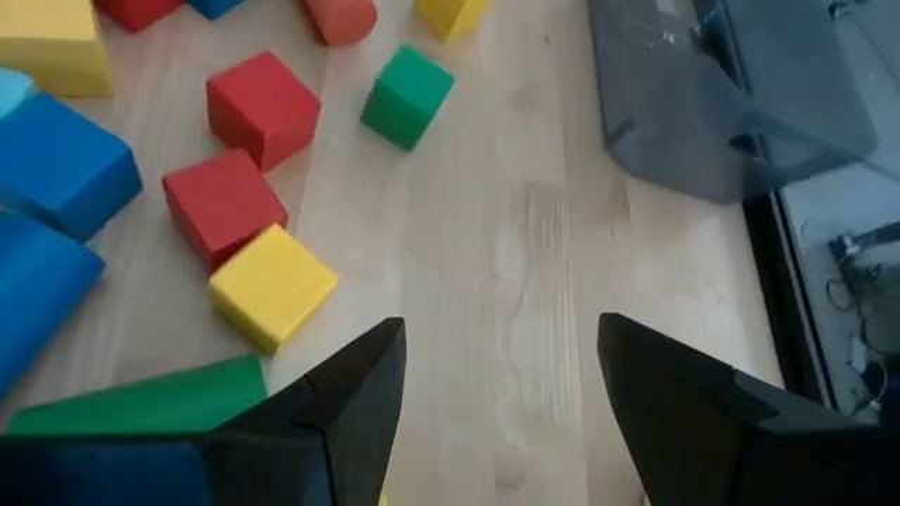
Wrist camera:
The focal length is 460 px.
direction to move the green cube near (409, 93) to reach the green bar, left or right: left
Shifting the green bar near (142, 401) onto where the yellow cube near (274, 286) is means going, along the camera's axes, 1.1 inches right, 1.2 inches up and 0.8 inches forward.
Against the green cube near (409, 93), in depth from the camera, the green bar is closer.
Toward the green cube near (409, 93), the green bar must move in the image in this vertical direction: up.
